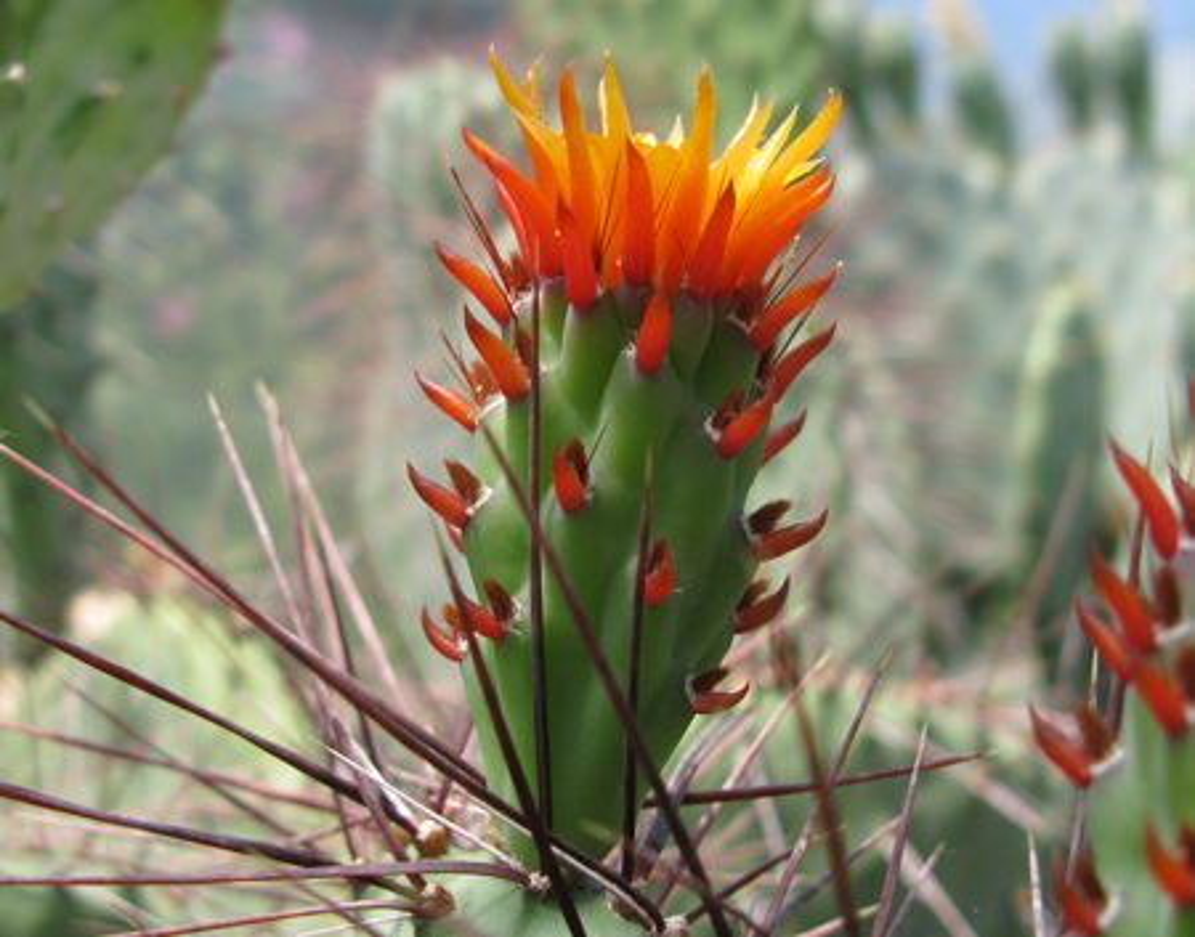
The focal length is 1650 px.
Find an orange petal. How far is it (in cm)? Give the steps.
Position in the image: (638, 221)
Edge pixels: (630, 142), (638, 285)
Span in the image = sqrt((638 - 630)^2 + (285 - 142)^2) = 143 px
Actual span: about 1.2 cm
Depth = focal length * actual span / span in the image = 1650 * 1.2 / 143 = 13.8 cm
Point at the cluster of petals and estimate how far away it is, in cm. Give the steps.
Position in the image: (654, 192)
Edge pixels: (495, 181), (824, 200)
Span in the image = sqrt((824 - 495)^2 + (200 - 181)^2) = 330 px
Actual span: about 2.8 cm
Depth = focal length * actual span / span in the image = 1650 * 2.8 / 330 = 14.0 cm
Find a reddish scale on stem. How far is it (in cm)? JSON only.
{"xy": [1151, 503], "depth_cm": 12.5}
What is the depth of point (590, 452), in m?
0.14
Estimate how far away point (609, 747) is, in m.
0.14
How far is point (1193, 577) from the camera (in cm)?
12.4
